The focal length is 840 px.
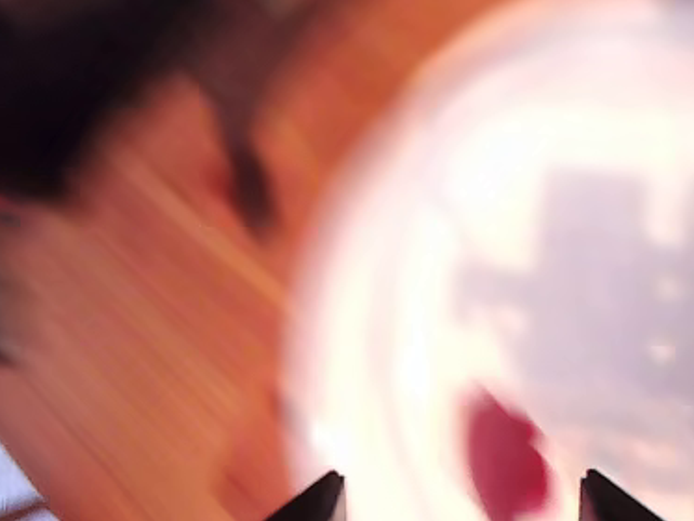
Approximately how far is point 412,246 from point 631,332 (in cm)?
7.0

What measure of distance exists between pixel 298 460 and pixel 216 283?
0.247 ft

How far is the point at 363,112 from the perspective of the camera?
0.911ft

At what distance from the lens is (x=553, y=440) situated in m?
0.23

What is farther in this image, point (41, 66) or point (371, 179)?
point (371, 179)

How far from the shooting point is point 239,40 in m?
0.31

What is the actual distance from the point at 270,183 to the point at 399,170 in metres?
0.08

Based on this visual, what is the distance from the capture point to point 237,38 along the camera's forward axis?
0.32 meters

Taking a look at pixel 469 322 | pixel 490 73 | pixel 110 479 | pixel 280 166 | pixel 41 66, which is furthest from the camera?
pixel 110 479

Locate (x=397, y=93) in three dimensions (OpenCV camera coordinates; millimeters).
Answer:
(16, -52, 268)

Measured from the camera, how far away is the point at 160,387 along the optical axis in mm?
361

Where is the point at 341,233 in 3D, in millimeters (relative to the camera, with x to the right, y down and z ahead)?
(-2, -9, 287)

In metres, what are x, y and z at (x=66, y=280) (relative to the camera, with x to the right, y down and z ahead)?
(-0.125, 0.010, 0.402)

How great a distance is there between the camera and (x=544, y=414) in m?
0.23

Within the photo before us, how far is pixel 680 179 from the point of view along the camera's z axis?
0.20 metres

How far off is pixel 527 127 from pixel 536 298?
47 mm

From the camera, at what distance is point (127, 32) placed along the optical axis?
20.4 cm

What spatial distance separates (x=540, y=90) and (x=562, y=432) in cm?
9.3

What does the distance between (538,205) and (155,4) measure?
10.6cm

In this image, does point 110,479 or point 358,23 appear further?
point 110,479

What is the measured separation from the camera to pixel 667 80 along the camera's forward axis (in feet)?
0.64

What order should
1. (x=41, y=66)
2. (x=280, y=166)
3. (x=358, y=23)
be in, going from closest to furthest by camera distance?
1. (x=41, y=66)
2. (x=358, y=23)
3. (x=280, y=166)

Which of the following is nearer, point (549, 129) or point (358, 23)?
point (549, 129)
